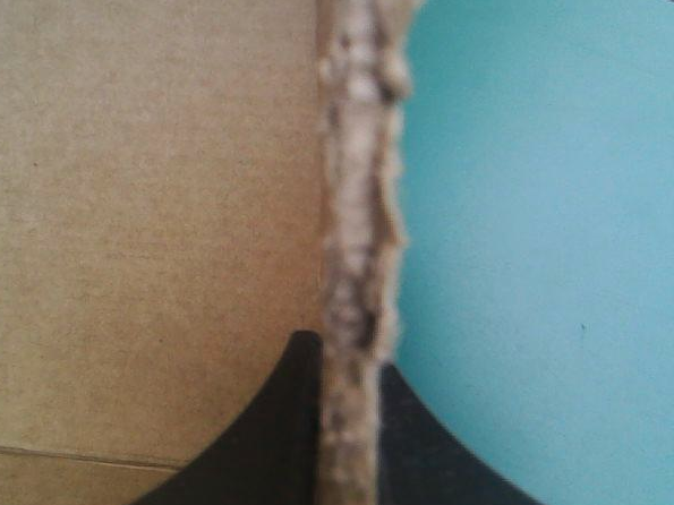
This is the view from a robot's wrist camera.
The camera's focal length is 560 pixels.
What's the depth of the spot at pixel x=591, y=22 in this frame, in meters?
0.356 meters.
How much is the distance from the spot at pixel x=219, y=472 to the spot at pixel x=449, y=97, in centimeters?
33.0 centimeters.
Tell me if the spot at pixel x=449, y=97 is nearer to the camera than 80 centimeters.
Yes.
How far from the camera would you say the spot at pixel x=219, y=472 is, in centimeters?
7.0 centimeters.
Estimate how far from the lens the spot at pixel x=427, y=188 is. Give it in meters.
0.347 meters.
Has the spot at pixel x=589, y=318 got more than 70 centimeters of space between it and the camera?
No.
